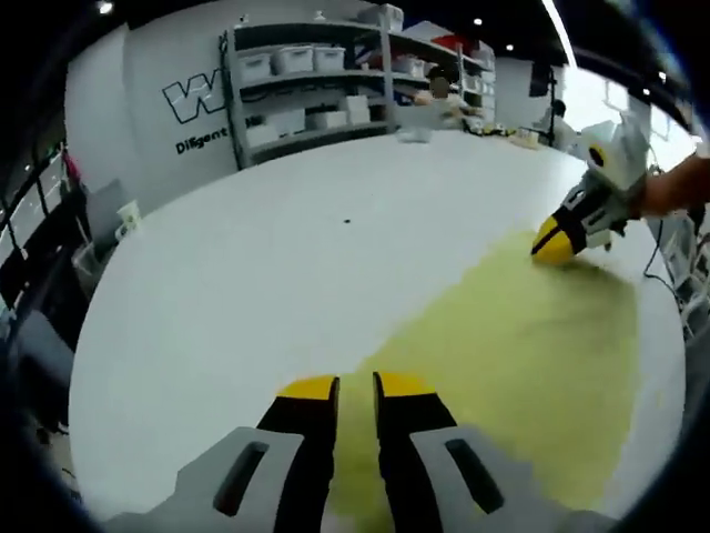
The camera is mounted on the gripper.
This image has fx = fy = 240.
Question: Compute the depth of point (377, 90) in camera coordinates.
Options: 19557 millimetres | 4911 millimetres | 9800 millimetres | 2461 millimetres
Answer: 2461 millimetres

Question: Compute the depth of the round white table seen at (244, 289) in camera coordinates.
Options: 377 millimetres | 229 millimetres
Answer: 229 millimetres

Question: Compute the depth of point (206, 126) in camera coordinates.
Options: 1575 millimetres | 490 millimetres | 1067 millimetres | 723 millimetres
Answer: 1575 millimetres

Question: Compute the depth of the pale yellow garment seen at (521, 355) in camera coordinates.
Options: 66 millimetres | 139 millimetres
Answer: 139 millimetres

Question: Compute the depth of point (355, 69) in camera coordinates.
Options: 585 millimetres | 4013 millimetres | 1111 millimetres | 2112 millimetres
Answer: 2112 millimetres

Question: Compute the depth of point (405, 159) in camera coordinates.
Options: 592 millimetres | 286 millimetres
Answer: 592 millimetres

